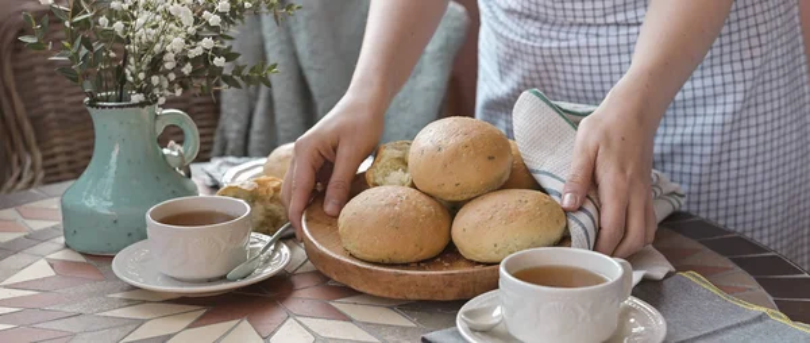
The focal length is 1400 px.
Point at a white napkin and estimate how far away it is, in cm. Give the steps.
Pixel: (555, 166)
Edges: (516, 103), (670, 270)
Apparent size = sqrt((670 - 516)^2 + (270 - 103)^2) = 227 px
Real size: about 22.4 cm
Distance from the camera = focal length * real size / apparent size = 1400 * 22.4 / 227 = 138.1 cm
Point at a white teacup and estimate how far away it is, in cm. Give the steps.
Pixel: (199, 239)
Edges: (150, 245), (250, 231)
Apparent size = sqrt((250 - 150)^2 + (245 - 231)^2) = 101 px
Real size: about 9.3 cm
Distance from the camera = focal length * real size / apparent size = 1400 * 9.3 / 101 = 128.9 cm
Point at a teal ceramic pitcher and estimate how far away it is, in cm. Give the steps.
Pixel: (126, 177)
Edges: (80, 251), (168, 110)
Apparent size = sqrt((168 - 80)^2 + (251 - 110)^2) = 166 px
Real size: about 16.9 cm
Distance from the camera = focal length * real size / apparent size = 1400 * 16.9 / 166 = 142.5 cm
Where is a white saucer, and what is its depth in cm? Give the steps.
Pixel: (155, 281)
Edges: (115, 273), (289, 262)
Apparent size = sqrt((289 - 115)^2 + (273 - 262)^2) = 174 px
Real size: about 16.6 cm
Distance from the camera = focal length * real size / apparent size = 1400 * 16.6 / 174 = 133.6 cm
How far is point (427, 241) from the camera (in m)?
1.275
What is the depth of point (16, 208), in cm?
156.4
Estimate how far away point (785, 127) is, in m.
1.728
